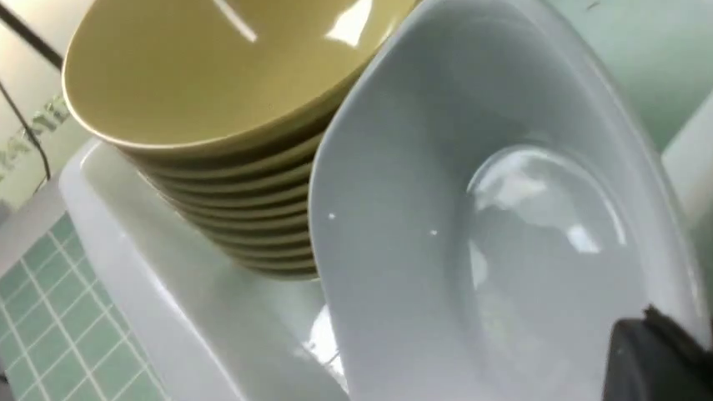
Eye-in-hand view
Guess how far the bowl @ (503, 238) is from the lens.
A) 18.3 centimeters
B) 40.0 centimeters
A) 18.3 centimeters
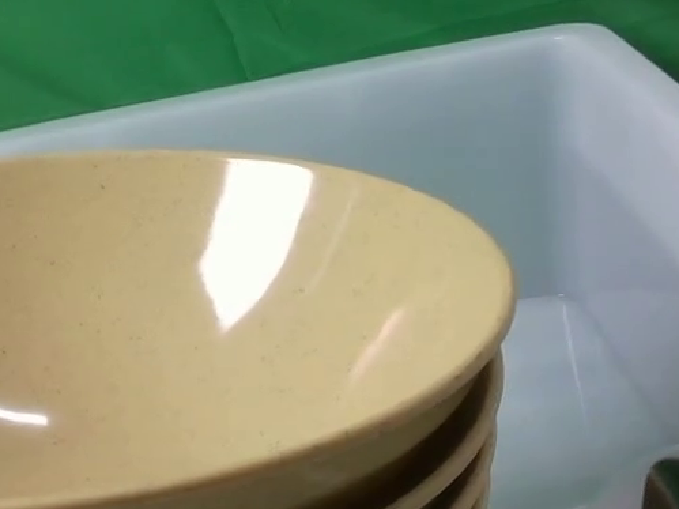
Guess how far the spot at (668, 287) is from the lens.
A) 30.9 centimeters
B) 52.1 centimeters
B) 52.1 centimeters
